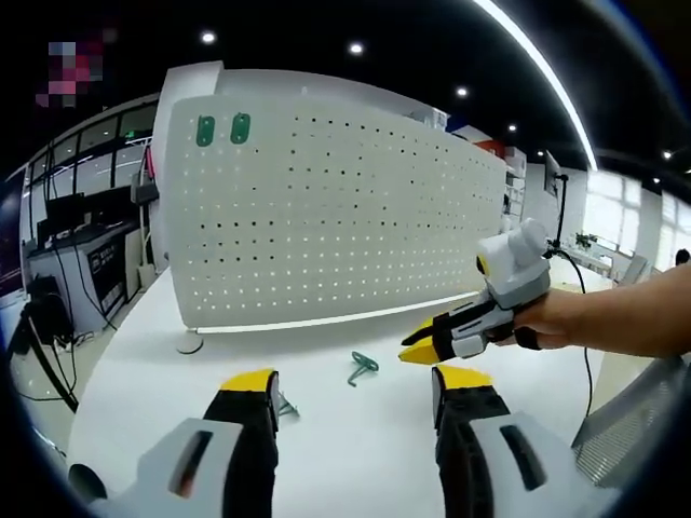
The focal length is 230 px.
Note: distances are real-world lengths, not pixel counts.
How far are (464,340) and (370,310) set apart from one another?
0.245 meters

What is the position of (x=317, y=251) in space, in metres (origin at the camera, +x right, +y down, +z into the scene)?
(-0.052, -0.019, 0.350)

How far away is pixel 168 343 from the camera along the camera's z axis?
26.6 cm

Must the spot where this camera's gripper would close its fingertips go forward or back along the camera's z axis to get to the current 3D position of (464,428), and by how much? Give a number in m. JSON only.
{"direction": "back", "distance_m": 0.069}

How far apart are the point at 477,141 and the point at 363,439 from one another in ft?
15.598

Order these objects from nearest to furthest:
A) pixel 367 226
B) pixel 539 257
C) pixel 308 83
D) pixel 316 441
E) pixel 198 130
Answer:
pixel 539 257, pixel 316 441, pixel 198 130, pixel 367 226, pixel 308 83

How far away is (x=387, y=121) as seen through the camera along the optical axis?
0.317 m

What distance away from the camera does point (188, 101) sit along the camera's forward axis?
195mm

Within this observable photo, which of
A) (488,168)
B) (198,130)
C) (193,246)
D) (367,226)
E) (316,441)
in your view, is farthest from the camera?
(488,168)

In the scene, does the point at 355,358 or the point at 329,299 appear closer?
the point at 355,358

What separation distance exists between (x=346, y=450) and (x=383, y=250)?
0.312 meters

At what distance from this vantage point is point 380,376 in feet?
0.926

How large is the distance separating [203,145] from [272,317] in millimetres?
289

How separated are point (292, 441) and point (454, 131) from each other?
428.0 cm

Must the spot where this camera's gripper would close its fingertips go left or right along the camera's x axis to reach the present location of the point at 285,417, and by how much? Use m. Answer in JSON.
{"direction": "left", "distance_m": 0.070}

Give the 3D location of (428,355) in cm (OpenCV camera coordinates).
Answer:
(8.4, 10.0, 22.5)

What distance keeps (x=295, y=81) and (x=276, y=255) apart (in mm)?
2889

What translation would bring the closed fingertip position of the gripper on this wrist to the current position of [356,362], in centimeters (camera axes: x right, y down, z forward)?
(1.0, 8.8, 17.7)

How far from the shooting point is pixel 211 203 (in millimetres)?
265

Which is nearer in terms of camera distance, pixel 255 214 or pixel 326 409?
pixel 326 409

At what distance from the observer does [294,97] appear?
0.255 metres

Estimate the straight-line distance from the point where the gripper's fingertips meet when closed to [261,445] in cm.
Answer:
7.5

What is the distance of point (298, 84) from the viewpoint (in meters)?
2.103

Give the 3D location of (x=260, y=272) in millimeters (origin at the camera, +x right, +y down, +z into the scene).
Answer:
(-137, 13, 326)

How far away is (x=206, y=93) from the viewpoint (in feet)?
4.999

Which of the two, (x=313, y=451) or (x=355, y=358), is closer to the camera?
(x=313, y=451)

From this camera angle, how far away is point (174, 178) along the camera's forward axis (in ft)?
0.753
